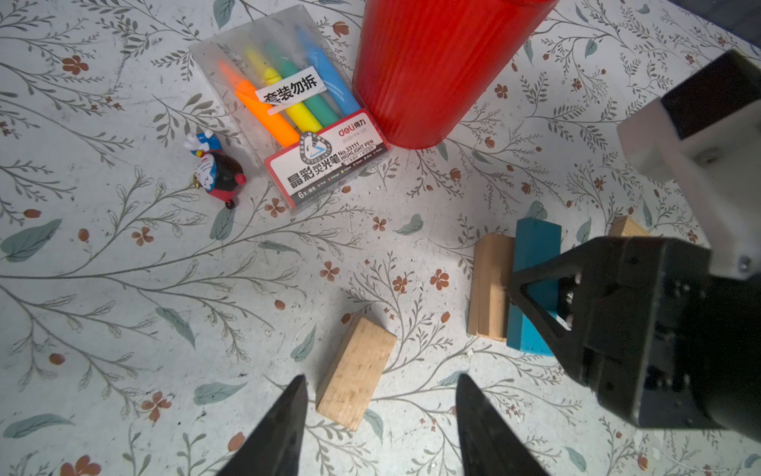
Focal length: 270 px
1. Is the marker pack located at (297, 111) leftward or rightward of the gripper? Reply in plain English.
left
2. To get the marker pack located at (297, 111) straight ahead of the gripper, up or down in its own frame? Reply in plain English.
The gripper should go up.
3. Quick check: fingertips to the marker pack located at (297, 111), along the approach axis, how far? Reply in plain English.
That'd be 16.6 cm.
